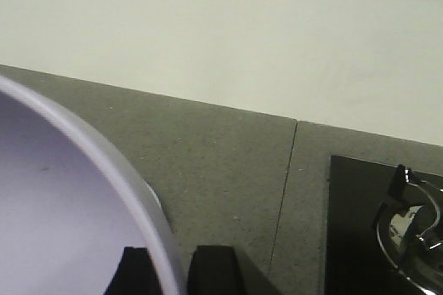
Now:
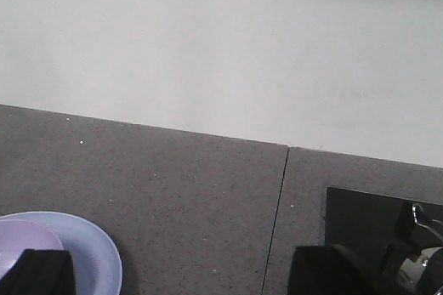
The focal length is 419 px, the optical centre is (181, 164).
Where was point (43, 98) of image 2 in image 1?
[73, 66]
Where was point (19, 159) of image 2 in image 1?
hidden
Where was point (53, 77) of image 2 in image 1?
[84, 47]
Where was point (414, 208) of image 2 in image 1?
[407, 171]
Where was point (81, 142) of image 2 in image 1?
[110, 107]
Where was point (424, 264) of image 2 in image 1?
[411, 218]
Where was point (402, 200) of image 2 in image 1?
[395, 168]
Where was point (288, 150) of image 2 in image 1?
[297, 123]
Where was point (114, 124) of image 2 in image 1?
[139, 93]
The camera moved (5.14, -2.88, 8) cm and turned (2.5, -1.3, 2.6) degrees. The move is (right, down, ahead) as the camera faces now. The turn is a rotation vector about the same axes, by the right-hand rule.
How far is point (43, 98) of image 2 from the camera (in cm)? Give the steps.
Match in image 1: (73, 66)
Lens distortion: small
With the camera's turn undone = (73, 66) rotated by (-2.5, 1.3, -2.6) degrees = (80, 90)
Shift in x = 80 − 43 = 37 px
Pixels from centre = 80 − 181 = -101 px
Depth = (focal length × move right − pixels from centre × move ahead) / shift = (419 × 5.14 − (-101) × 8) / 37 = (2153.66 − (-808)) / 37 = 2961.66 / 37 = 80.0 cm
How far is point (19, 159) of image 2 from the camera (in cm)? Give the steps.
Match in image 1: hidden, so can't triangulate
Depth by eye ≈ 66.5 cm
